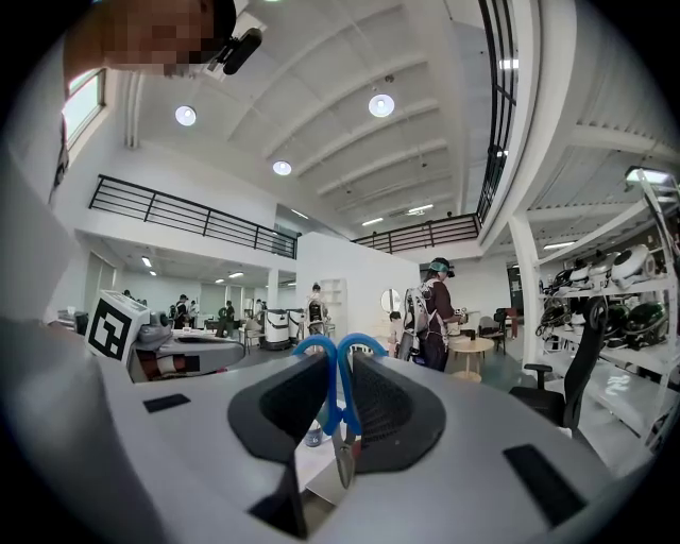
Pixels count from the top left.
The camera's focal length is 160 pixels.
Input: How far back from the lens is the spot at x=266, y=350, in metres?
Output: 3.821 metres
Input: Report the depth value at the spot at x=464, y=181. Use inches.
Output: 173.0 inches
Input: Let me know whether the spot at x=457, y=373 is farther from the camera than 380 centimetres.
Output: no
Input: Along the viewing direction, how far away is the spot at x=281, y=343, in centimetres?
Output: 399.7 centimetres
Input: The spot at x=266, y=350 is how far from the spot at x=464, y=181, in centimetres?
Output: 832.2 centimetres
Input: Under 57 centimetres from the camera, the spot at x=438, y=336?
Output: no
